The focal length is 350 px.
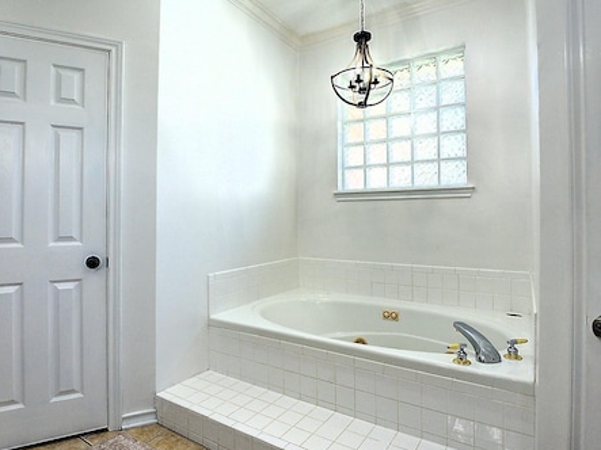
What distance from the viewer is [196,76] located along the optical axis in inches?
86.4

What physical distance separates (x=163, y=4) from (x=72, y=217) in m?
1.30

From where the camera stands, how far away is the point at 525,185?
7.05 ft

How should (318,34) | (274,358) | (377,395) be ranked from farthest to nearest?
(318,34), (274,358), (377,395)

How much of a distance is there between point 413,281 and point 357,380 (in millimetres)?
1064

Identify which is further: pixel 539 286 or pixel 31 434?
pixel 31 434

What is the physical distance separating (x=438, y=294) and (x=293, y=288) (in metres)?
1.19

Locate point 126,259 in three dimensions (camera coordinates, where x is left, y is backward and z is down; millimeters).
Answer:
(933, -1958, 181)

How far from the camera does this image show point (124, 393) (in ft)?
6.46

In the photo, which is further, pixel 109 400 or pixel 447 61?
pixel 447 61

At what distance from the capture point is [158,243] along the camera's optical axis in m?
2.03

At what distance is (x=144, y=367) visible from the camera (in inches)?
79.2

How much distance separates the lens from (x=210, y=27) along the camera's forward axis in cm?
229

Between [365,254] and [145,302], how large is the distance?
5.25 feet

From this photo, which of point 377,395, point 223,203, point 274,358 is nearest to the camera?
point 377,395

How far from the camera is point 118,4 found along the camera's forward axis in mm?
1899

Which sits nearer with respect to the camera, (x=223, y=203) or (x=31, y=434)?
(x=31, y=434)

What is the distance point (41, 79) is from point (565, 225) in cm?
230

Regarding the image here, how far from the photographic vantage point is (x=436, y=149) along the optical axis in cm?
253

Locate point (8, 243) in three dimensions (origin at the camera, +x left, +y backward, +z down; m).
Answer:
(1.40, -1.77, 0.08)

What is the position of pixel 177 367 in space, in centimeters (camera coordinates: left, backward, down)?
(71, -214, 83)

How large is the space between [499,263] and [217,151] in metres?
2.05

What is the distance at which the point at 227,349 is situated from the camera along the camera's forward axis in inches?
87.7
